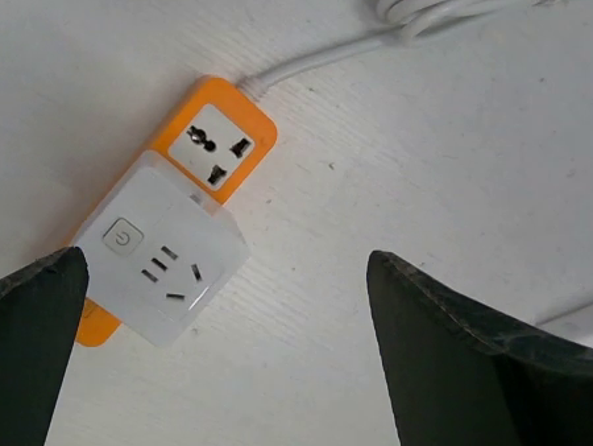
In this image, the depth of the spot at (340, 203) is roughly 32.5 cm.
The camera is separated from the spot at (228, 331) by 32.9 cm.
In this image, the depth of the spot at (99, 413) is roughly 32.1 cm.
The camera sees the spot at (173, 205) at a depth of 20.5 cm.
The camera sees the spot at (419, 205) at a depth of 34.0 cm.
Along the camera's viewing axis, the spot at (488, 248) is 36.5 cm out.
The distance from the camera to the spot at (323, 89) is 30.1 cm.
